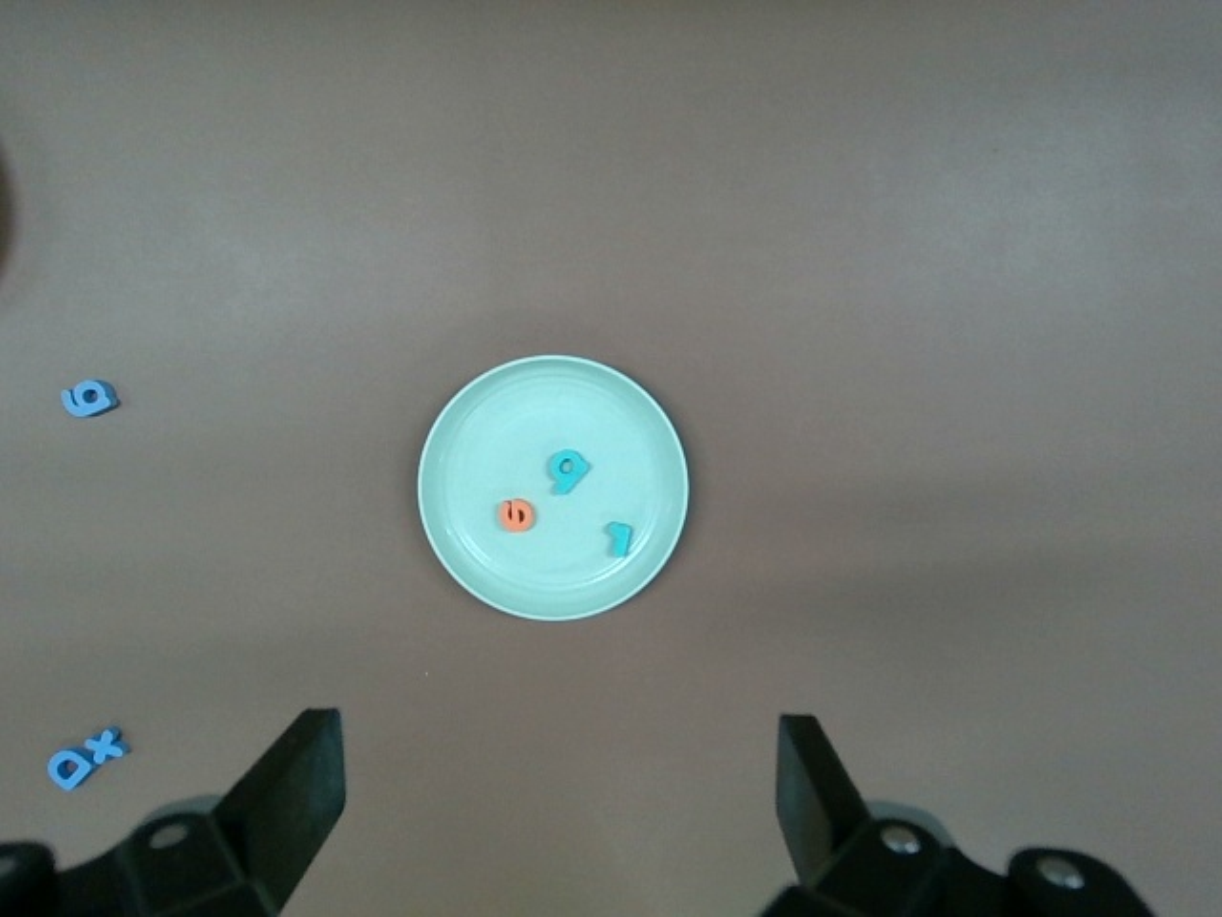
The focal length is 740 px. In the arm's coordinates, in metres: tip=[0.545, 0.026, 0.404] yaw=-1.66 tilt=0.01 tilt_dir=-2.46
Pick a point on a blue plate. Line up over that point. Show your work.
Blue plate: at (558, 434)
Going straight down, the gripper lands at: (592, 474)
Offset right in the picture ≈ -0.025 m
Offset up in the picture ≈ 0.031 m
Picture right, in the arm's axes = (cos(yaw), sin(yaw)) = (cos(-1.66), sin(-1.66)) = (-0.089, -0.996)
Picture up, in the arm's axes = (-sin(yaw), cos(yaw)) = (0.996, -0.089)
Move = offset right × picture right + offset up × picture up = -0.025 × (-0.089, -0.996) + 0.031 × (0.996, -0.089) = (0.033, 0.022) m
New position = tip + move = (0.545, 0.026) + (0.033, 0.022) = (0.578, 0.048) m
Length of the move = √(0.033² + 0.022²) = 0.040 m
Lined up before moving (within 0.02 m)? 0.040 ≥ 0.02, so no
